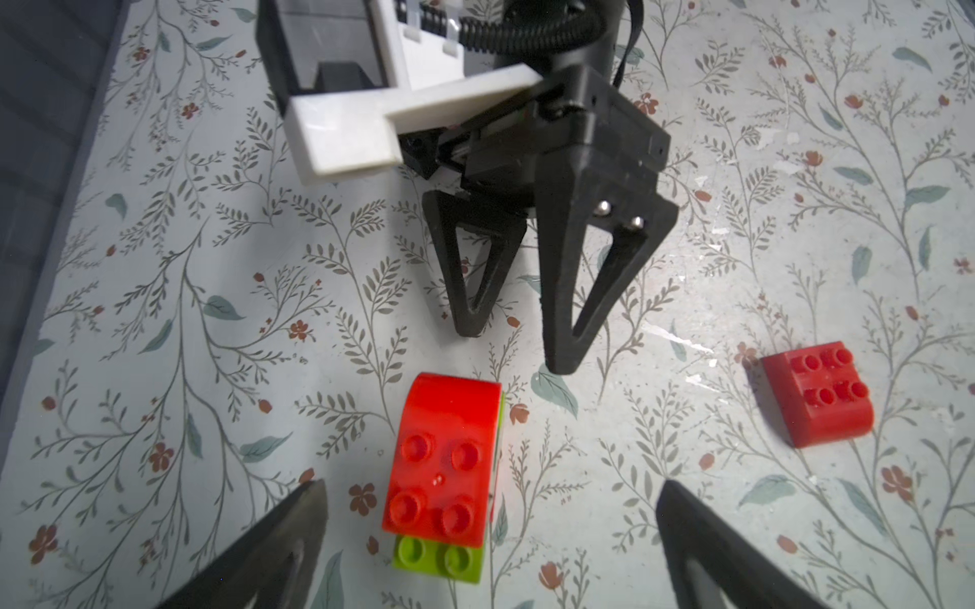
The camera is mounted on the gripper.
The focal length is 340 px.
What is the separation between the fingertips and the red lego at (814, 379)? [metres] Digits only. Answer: 0.191
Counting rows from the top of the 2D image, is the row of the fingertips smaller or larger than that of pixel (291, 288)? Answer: larger
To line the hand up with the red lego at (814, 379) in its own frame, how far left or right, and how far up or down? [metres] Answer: right by 0.172, down by 0.025
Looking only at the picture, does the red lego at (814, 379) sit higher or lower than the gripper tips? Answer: higher
